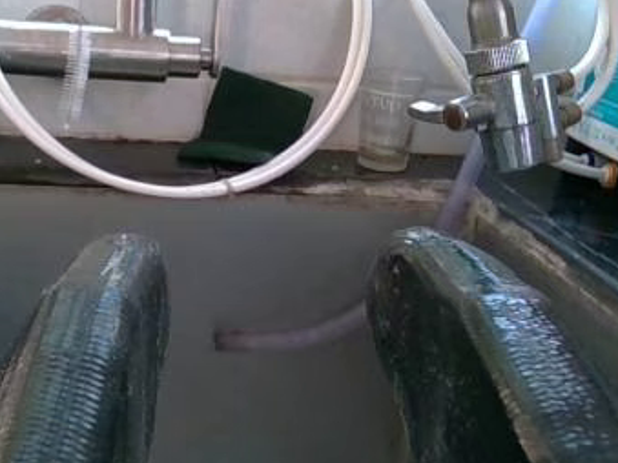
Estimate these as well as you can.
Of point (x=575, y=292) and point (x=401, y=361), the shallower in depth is point (x=401, y=361).
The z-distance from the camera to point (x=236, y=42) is 449 mm.
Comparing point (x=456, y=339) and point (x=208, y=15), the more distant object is point (x=208, y=15).
